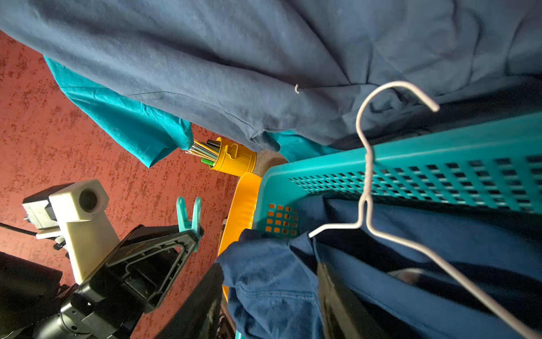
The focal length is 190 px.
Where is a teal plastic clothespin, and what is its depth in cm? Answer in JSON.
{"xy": [187, 225], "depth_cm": 19.6}
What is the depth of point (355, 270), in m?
0.160
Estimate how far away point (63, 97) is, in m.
0.511
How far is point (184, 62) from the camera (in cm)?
17.6
